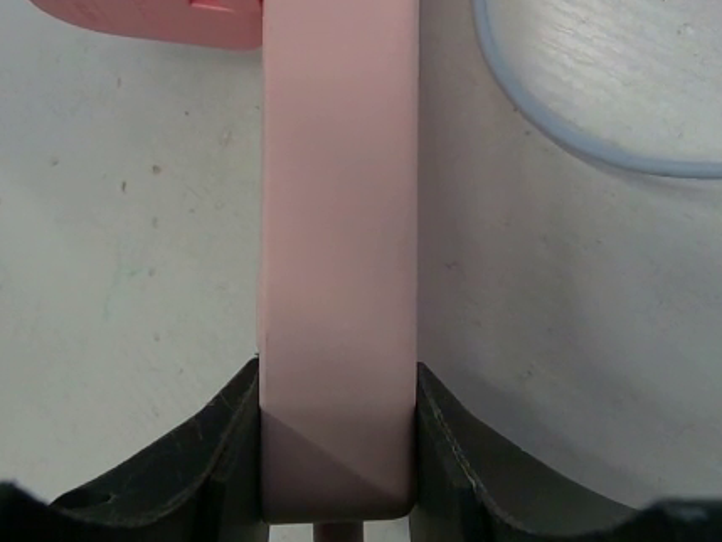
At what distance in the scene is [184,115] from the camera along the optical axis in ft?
0.646

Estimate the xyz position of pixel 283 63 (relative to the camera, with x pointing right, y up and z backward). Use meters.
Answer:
(-0.013, 0.035, -0.112)

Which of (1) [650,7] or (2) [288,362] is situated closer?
(2) [288,362]

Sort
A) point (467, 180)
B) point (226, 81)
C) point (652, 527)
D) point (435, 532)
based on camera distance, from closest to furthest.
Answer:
point (652, 527) < point (435, 532) < point (467, 180) < point (226, 81)

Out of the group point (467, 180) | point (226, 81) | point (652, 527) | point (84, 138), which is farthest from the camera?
point (84, 138)

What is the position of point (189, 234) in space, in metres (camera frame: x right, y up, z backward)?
(-0.051, 0.011, -0.196)

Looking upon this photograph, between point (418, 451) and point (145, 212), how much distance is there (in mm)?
129

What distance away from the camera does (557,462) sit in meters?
0.144

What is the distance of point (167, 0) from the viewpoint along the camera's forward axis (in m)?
0.141

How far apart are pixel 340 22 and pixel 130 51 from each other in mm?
120

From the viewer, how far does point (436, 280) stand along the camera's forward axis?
0.517 feet

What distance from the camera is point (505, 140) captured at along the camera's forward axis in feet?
0.489

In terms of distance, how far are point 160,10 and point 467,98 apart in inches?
2.79

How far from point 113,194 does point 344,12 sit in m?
0.128

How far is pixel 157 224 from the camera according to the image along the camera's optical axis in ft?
0.667

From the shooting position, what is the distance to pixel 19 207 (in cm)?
23.9

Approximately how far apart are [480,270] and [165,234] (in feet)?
0.329

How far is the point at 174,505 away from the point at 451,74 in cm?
12.0

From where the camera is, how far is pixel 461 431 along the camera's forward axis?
0.328ft

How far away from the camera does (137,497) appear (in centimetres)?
7.3

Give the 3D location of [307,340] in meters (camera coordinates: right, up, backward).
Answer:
(-0.009, -0.012, -0.111)

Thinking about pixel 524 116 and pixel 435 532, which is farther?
pixel 524 116

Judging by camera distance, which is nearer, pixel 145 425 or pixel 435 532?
pixel 435 532
